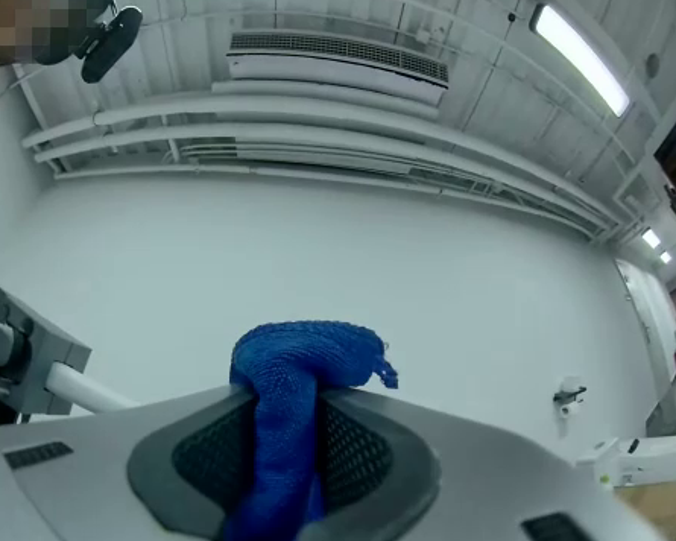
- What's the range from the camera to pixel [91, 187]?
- 114.7 centimeters
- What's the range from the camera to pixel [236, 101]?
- 102.7 centimeters
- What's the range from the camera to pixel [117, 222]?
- 104.7 centimeters
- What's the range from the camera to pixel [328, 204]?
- 146.1 centimeters
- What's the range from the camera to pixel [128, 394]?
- 63.0 centimeters
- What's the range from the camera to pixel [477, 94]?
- 135.3 centimeters
